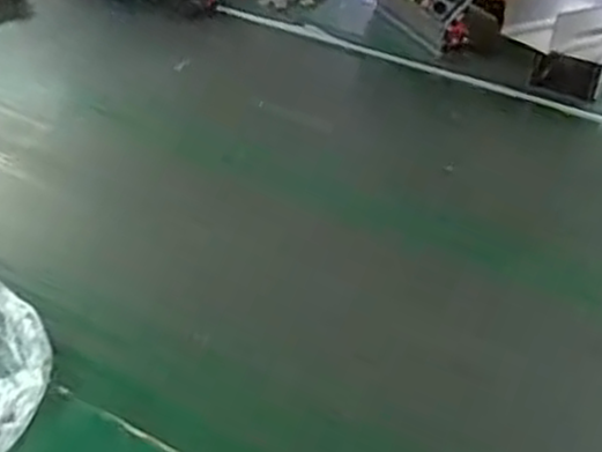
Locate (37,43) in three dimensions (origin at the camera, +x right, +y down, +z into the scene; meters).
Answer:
(-0.425, -0.297, 1.403)

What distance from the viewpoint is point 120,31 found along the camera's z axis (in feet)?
4.73

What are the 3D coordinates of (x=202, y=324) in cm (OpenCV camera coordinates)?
(-16.5, 16.5, 150.3)

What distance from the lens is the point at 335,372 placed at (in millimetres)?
1504

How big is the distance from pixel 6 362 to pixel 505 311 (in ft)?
3.07

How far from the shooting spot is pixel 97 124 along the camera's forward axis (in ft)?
4.60

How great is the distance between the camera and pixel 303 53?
1397 millimetres

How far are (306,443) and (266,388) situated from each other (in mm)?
116

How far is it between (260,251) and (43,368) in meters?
0.82

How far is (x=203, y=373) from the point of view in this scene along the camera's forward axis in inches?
59.47

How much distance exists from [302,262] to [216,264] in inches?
5.78

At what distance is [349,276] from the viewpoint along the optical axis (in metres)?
1.49

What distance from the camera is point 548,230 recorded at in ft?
4.53

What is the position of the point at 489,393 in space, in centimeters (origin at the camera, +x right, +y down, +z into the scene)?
(31.2, 27.4, 143.4)

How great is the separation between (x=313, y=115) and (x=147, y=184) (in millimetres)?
301

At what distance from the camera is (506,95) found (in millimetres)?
1371

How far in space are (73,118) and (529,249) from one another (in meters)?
0.76

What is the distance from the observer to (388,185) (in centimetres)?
146.9
